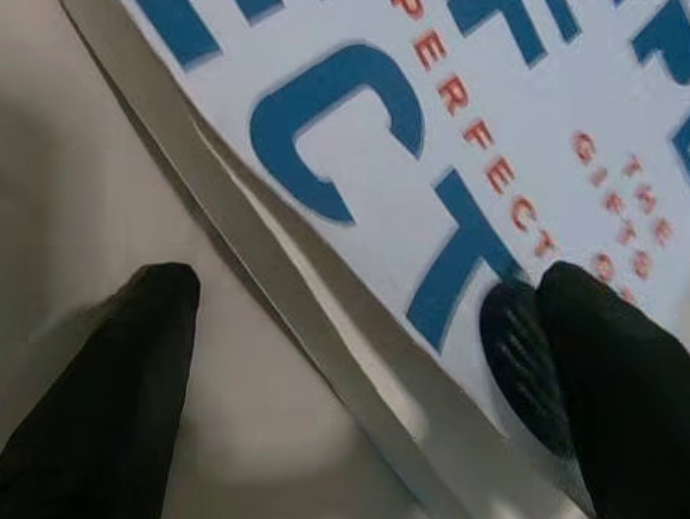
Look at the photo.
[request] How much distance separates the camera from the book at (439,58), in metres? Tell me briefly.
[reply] The book at (439,58) is at a depth of 0.117 m.
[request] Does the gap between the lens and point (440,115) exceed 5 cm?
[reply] yep
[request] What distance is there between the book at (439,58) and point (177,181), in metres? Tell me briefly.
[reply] The book at (439,58) and point (177,181) are 0.056 m apart.
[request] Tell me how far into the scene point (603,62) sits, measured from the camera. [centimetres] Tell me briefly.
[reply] The distance between the lens and point (603,62) is 13.9 cm.
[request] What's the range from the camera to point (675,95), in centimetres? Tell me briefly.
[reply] Point (675,95) lies at roughly 14.5 cm from the camera.
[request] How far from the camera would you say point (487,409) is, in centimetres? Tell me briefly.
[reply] From where the picture was taken, point (487,409) is about 10.5 cm away.
